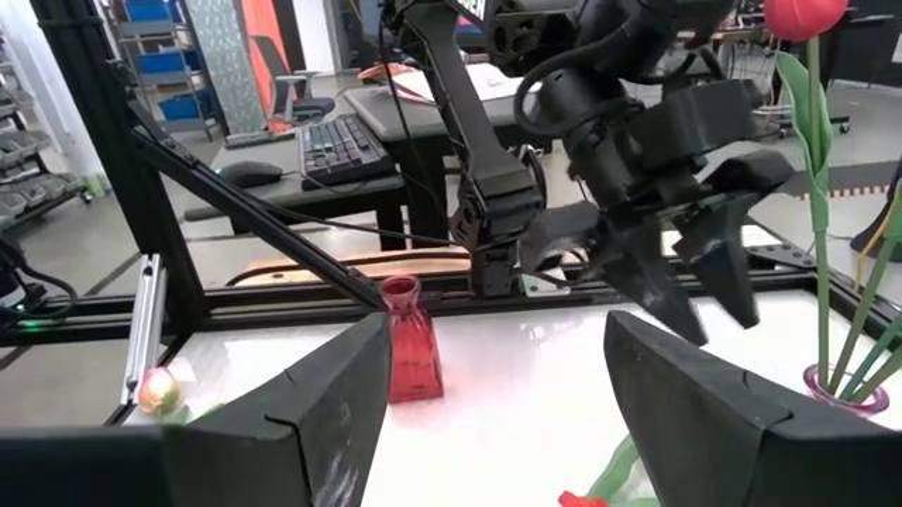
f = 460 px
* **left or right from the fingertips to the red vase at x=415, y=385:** left
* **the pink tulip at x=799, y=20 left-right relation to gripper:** right
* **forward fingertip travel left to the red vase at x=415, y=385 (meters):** 0.247
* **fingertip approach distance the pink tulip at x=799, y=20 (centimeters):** 15.9
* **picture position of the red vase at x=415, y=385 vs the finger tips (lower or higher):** lower
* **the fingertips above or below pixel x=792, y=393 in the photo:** above
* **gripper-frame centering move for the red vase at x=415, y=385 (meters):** left 0.049; down 0.198
